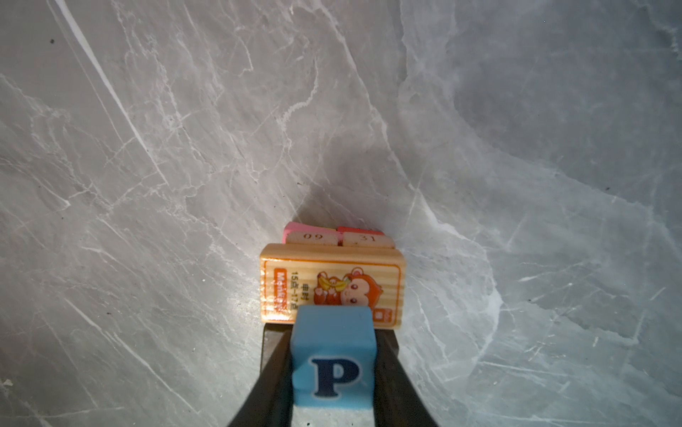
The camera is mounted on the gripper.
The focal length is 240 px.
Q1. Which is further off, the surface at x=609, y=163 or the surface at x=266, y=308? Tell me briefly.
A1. The surface at x=609, y=163, by depth.

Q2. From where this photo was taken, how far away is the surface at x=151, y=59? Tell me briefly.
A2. 14.2 centimeters from the camera.

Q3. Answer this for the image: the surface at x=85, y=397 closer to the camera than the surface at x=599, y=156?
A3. No

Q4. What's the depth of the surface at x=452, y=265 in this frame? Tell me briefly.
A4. 15.8 centimeters or so.

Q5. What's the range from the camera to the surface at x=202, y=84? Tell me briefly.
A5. Roughly 14.3 centimeters from the viewpoint.

